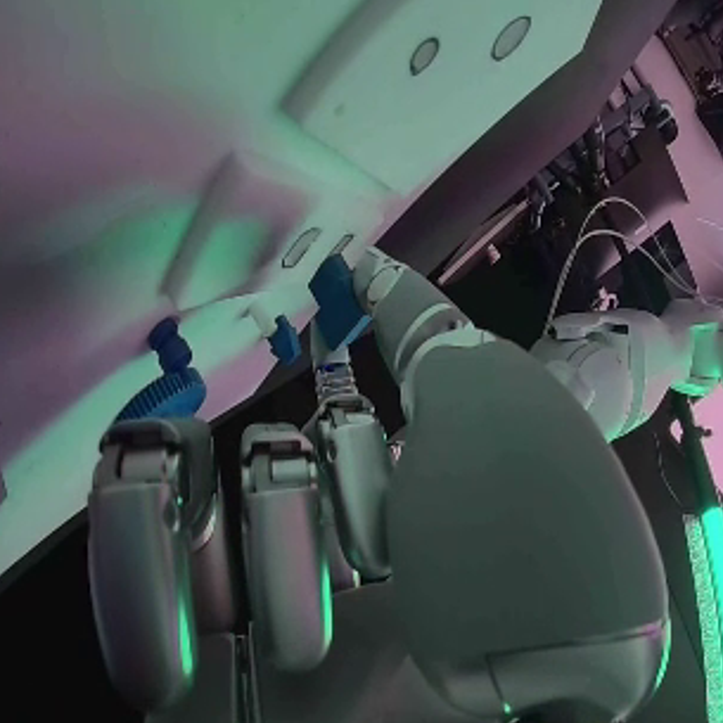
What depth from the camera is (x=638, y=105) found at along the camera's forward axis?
824mm

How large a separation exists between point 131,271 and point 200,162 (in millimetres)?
35

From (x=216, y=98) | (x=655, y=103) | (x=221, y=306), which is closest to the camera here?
(x=216, y=98)

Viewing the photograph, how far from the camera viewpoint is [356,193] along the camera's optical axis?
154 mm

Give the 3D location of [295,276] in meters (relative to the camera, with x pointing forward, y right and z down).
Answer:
(0.173, -0.037, -0.037)

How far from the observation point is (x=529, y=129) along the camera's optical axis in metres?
0.27

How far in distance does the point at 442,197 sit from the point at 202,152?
25.4 centimetres

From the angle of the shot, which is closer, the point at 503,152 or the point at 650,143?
the point at 503,152

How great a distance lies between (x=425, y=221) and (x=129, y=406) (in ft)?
0.93

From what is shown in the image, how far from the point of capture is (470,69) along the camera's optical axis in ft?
0.37

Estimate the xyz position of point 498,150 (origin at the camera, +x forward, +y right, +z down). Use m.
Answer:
(0.271, 0.129, -0.170)

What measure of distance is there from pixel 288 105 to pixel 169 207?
0.138 feet

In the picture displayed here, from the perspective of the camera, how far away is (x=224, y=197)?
9.3cm

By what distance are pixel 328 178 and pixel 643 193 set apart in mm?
1526

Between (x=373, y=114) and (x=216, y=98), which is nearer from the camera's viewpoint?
(x=216, y=98)

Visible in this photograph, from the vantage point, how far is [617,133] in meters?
0.96

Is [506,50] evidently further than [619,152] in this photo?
No

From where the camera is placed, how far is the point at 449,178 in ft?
0.83

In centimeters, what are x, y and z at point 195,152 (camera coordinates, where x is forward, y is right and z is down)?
(7.7, -4.7, -4.6)

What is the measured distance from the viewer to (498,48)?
4.24 inches

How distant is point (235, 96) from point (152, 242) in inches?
1.71

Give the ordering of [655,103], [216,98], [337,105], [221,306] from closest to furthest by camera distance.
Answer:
[216,98], [337,105], [221,306], [655,103]

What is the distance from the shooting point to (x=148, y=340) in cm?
12.3
